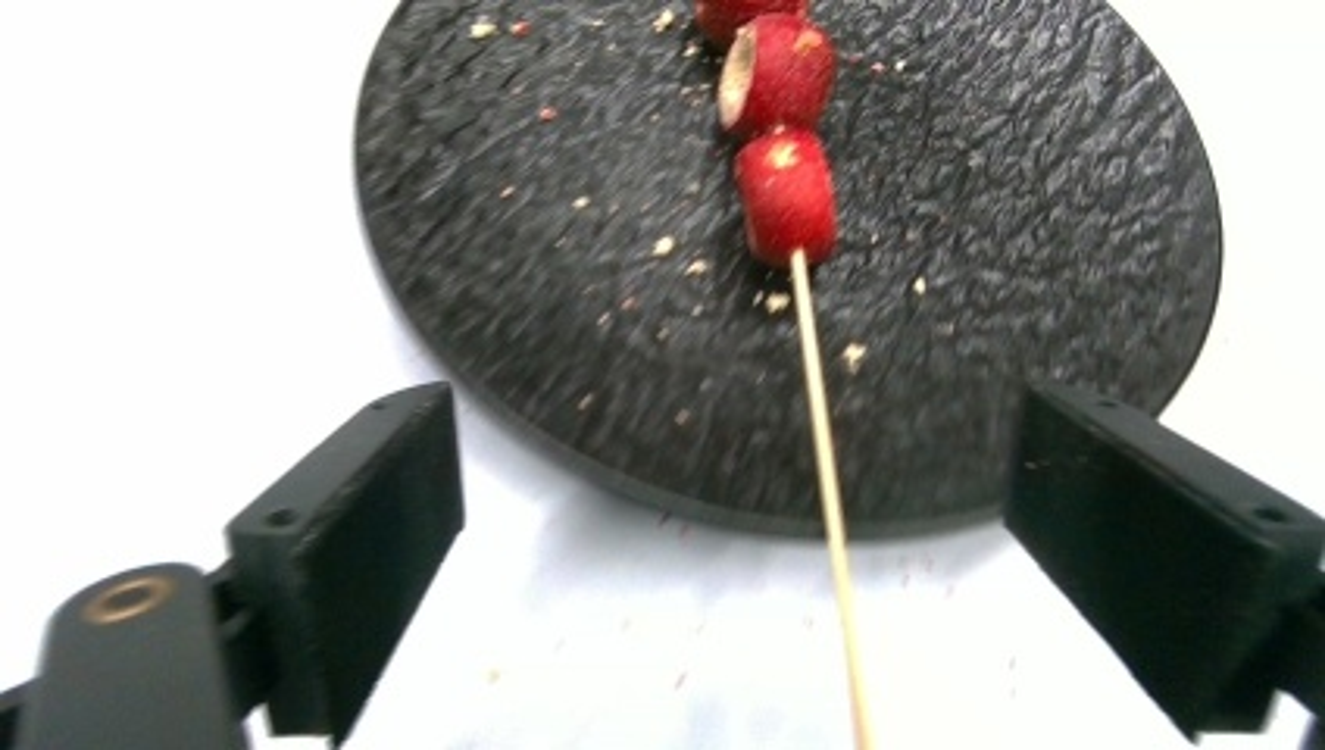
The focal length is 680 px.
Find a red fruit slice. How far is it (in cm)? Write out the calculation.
Position in the image: (776, 85)
Endpoints: (723, 75), (832, 75)
Size in the image = 832 − 723 = 109 px
Physical size ≈ 2.6 cm
Depth = focal length × physical size / size in the image = 680 × 2.6 / 109 = 16.2 cm
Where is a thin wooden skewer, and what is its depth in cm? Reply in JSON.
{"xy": [826, 460], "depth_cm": 12.8}
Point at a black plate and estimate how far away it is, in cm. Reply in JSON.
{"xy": [1023, 170], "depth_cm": 17.6}
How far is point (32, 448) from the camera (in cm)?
14.1
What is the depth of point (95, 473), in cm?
14.0
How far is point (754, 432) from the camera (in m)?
0.136
